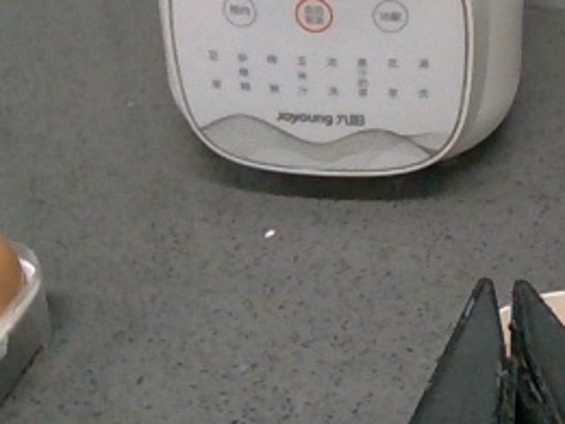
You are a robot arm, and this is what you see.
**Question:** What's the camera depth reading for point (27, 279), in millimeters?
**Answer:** 410

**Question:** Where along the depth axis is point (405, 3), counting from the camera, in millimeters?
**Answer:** 399

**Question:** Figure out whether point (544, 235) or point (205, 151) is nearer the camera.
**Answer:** point (544, 235)

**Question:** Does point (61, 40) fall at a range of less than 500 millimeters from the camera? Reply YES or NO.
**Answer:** NO.

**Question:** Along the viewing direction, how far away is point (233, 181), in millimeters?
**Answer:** 511

